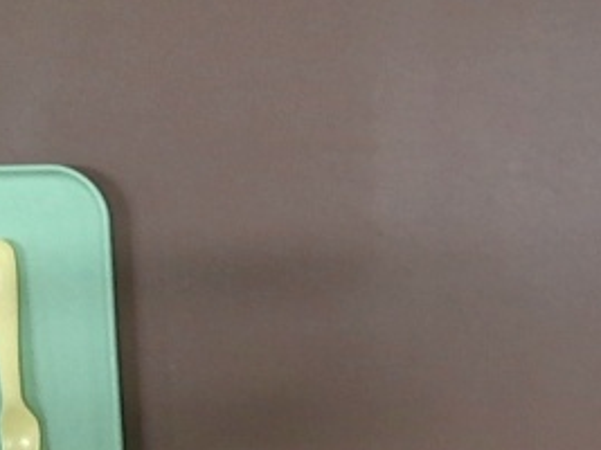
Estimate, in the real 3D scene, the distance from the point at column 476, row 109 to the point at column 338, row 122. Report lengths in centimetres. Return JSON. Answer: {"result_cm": 8.3}
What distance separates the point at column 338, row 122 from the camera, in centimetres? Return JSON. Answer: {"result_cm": 53.9}
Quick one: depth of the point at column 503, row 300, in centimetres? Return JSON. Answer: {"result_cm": 52.4}
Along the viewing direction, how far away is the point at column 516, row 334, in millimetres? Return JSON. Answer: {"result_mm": 523}
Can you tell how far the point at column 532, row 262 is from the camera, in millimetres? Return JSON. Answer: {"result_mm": 521}
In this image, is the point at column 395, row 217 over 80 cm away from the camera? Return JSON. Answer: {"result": false}
